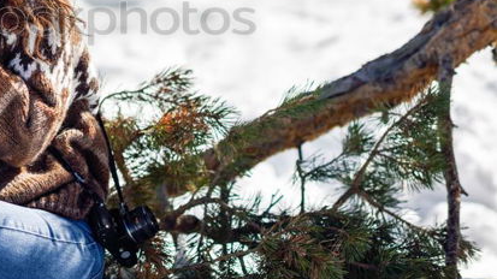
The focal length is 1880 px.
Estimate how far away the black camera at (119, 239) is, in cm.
469.9
